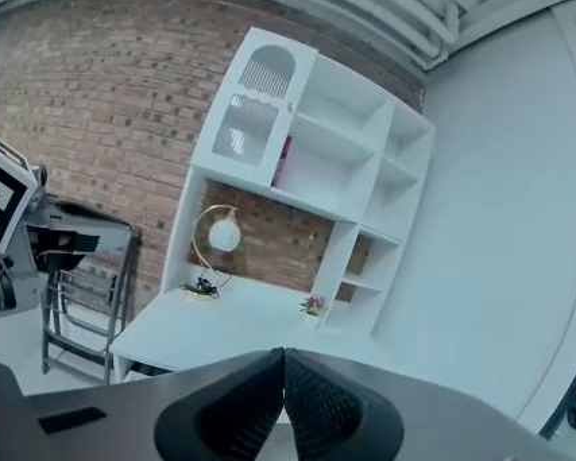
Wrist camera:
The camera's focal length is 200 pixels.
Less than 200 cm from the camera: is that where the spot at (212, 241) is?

Yes.

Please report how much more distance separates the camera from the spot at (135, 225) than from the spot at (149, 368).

Approx. 45.4 cm.

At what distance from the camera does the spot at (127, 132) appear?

Approx. 84.6 cm.

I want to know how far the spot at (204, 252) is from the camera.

Approx. 99.3 cm.

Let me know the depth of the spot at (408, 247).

Approx. 99.4 cm.

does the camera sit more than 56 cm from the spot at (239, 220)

Yes.

